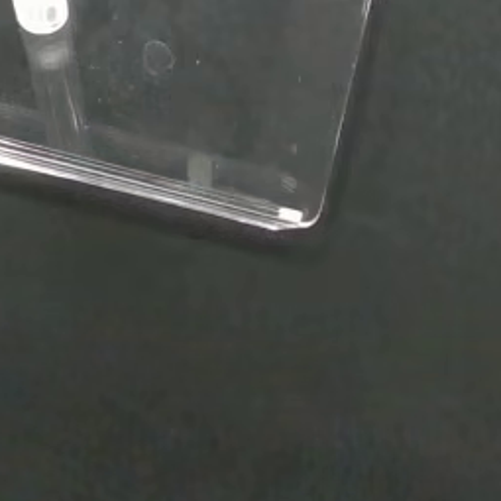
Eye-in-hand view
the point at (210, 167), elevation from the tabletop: 0.0cm.
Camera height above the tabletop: 34.8cm.
